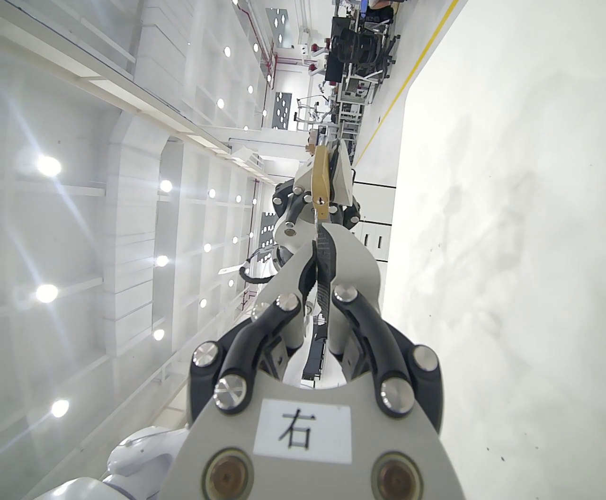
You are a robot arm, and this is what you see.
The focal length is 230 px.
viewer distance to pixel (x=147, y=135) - 3.20 m.
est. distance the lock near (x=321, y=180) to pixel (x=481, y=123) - 0.22 m.
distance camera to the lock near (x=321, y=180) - 0.17 m.
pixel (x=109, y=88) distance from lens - 2.40 m.
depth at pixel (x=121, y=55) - 2.64 m.
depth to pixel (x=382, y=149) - 3.53 m.
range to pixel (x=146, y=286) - 3.51 m.
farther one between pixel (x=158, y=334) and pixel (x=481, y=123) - Pixel (x=158, y=334).
